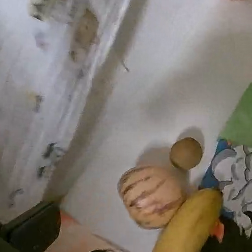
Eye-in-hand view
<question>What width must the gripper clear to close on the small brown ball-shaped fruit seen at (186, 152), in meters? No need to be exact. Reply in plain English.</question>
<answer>From the image, the width of the small brown ball-shaped fruit seen at (186, 152) is estimated at 0.03 meters.</answer>
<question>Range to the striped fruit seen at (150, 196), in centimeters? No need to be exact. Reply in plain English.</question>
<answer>The range from the camera to the striped fruit seen at (150, 196) is 24 centimeters.</answer>
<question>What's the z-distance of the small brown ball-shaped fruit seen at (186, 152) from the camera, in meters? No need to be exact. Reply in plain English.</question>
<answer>The z-distance from the camera to the small brown ball-shaped fruit seen at (186, 152) is 0.28 meters.</answer>
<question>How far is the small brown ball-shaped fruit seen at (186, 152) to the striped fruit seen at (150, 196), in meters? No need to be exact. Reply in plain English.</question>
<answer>Measured in 3D, the distance from the small brown ball-shaped fruit seen at (186, 152) to the striped fruit seen at (150, 196) is 0.06 meters.</answer>
